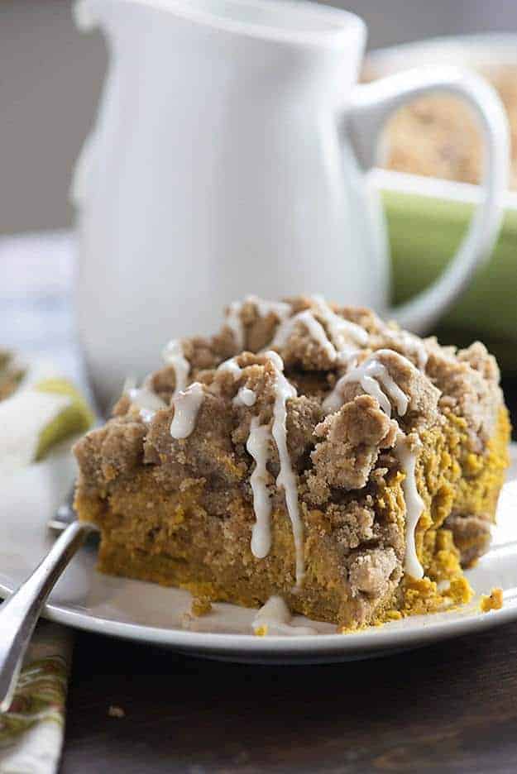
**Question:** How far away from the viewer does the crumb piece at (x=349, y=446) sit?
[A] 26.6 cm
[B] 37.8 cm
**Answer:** [B] 37.8 cm

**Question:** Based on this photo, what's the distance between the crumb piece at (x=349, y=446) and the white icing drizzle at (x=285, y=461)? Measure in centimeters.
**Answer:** 1.6 cm

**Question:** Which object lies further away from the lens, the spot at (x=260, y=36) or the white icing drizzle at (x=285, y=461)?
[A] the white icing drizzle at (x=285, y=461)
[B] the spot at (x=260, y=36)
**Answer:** [B] the spot at (x=260, y=36)

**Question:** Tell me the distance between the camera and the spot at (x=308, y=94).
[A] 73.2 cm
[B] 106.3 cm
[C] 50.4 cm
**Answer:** [C] 50.4 cm

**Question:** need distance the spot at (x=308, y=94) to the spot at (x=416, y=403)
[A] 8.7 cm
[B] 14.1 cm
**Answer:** [B] 14.1 cm

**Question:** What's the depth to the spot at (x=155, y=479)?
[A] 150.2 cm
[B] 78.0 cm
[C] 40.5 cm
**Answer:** [C] 40.5 cm

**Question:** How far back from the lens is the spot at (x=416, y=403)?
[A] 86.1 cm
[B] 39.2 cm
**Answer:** [B] 39.2 cm

